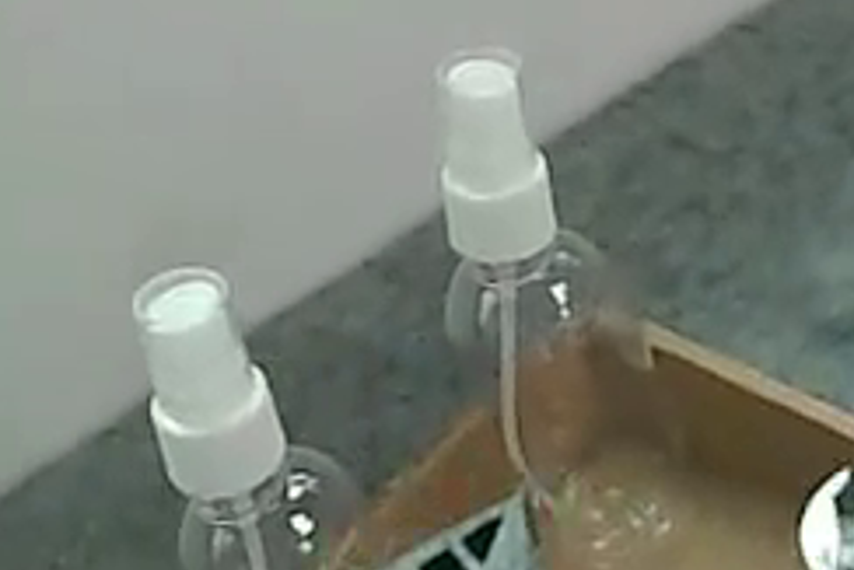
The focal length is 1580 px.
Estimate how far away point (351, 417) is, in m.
0.471
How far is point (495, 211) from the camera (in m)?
0.328
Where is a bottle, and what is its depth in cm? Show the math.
Pixel: (547, 323)
Opposite edges: (459, 346), (616, 279)
Apparent size = √((616 - 459)² + (346 - 279)²) = 171 px
Physical size ≈ 4.1 cm
Distance from the camera = focal length · physical size / apparent size = 1580 · 4.1 / 171 = 37.9 cm
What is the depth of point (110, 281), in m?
0.472
